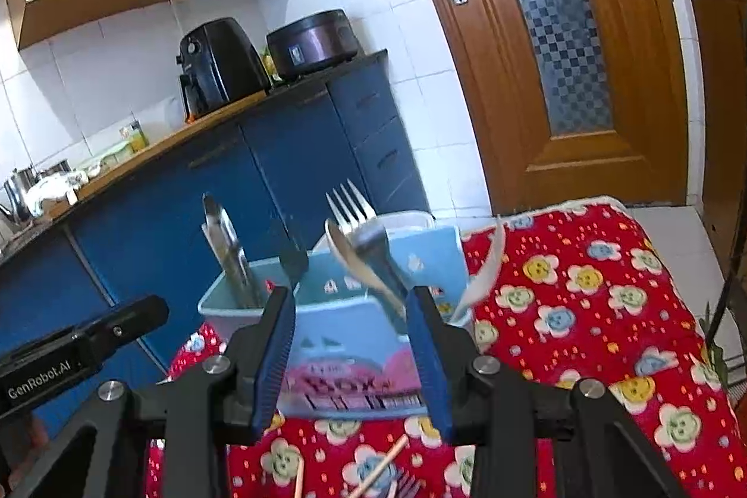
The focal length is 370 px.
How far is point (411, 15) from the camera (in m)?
1.234
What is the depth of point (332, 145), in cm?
111.0
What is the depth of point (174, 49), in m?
1.177
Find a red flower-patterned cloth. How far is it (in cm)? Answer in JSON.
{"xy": [583, 299], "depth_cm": 28.1}
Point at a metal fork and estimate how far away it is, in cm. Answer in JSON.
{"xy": [355, 216], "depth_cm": 26.1}
